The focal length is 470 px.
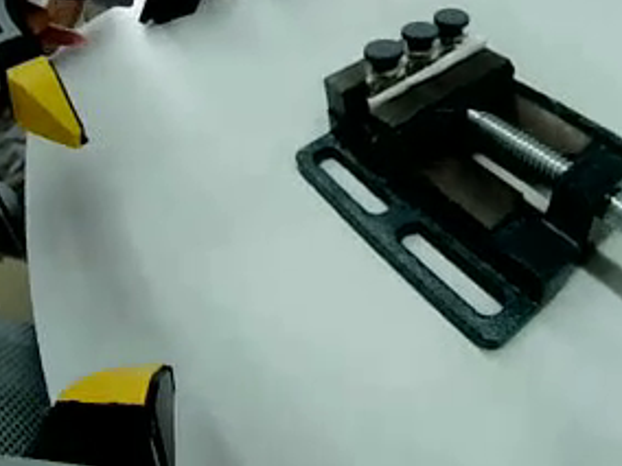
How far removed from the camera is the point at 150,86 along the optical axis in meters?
0.376

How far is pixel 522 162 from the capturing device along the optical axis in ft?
0.603

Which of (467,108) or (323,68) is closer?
(467,108)

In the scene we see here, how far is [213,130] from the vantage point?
30.7 cm

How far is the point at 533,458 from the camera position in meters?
0.139

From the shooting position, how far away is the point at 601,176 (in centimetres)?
15.0

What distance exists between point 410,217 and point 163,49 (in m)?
0.334

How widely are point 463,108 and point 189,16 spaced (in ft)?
1.237

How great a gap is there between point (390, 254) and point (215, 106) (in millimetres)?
190

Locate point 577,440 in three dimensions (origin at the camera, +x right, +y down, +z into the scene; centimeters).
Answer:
(9.0, 8.0, 13.7)

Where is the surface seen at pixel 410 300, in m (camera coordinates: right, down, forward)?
(0.041, 0.029, 0.193)

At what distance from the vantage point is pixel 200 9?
1.543ft

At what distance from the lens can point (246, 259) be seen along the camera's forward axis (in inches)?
9.09

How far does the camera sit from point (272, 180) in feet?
0.856

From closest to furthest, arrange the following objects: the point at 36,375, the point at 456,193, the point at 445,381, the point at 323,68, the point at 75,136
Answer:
the point at 75,136
the point at 445,381
the point at 456,193
the point at 36,375
the point at 323,68

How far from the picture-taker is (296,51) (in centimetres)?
35.0

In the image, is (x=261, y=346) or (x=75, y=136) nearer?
(x=75, y=136)

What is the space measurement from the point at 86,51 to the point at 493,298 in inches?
20.57

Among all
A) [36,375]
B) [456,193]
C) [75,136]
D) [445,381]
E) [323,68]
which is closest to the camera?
[75,136]

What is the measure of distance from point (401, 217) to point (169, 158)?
6.60 inches

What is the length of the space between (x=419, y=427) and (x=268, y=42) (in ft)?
1.071

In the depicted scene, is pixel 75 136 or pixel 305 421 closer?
pixel 75 136

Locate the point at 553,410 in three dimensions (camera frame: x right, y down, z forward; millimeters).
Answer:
(85, 70, 147)
